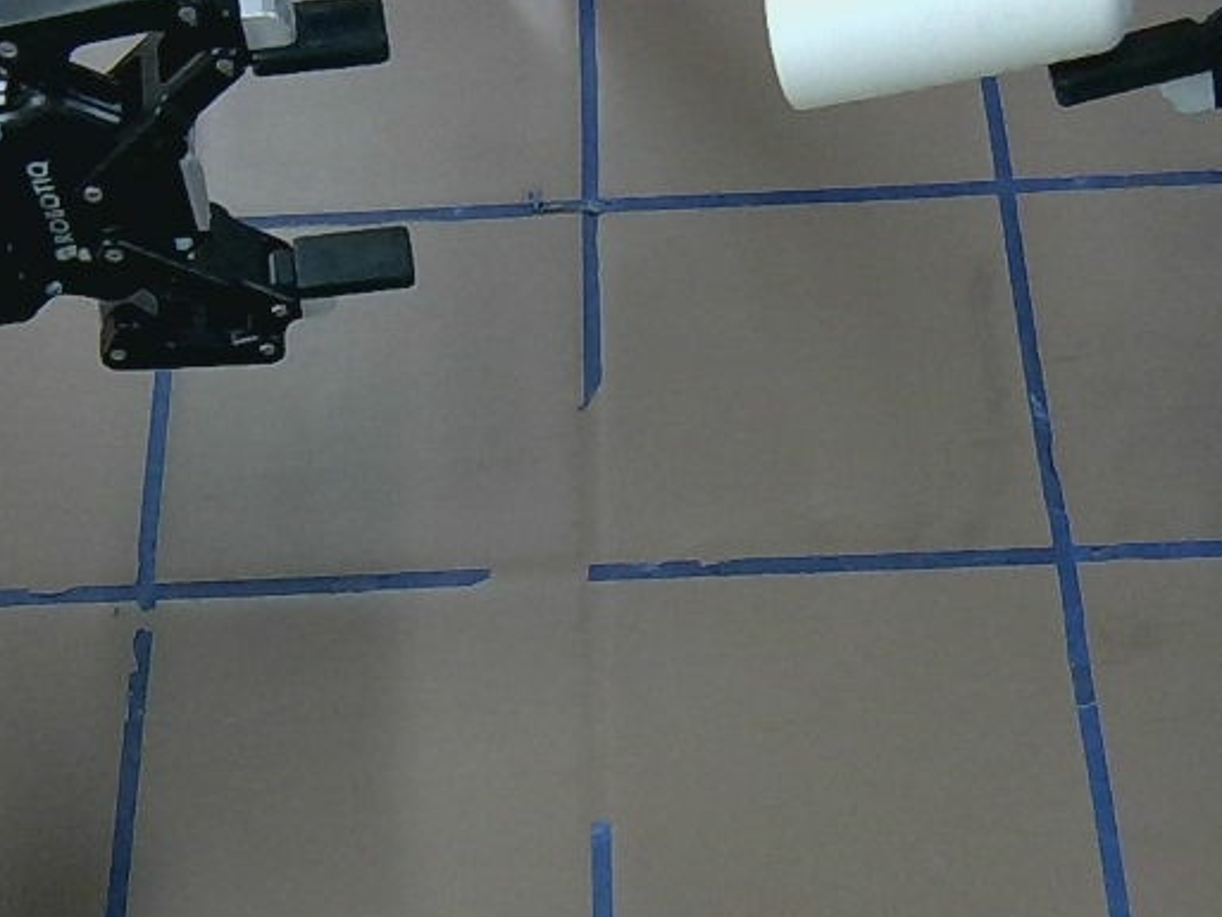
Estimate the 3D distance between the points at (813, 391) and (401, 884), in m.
0.35
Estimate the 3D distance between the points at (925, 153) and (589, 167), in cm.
19.9
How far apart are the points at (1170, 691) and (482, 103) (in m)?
0.53
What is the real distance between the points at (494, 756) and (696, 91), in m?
0.44
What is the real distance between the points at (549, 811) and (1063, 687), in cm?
26.8
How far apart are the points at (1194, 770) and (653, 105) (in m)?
0.50
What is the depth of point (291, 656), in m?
0.87
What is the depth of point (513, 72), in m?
1.03
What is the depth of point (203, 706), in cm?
86.6
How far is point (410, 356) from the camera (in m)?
0.95
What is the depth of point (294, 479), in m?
0.92
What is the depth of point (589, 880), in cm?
81.5
